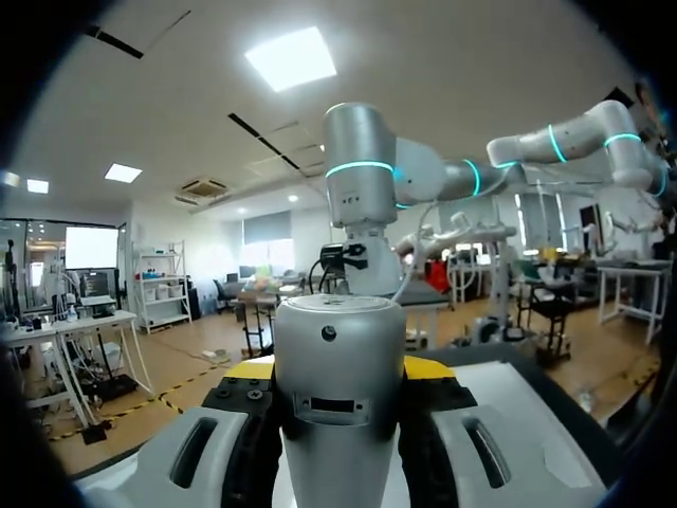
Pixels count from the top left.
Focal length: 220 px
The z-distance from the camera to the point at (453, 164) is 0.41 m.
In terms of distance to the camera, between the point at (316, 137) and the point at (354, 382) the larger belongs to the point at (316, 137).
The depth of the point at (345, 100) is 1.84 m.
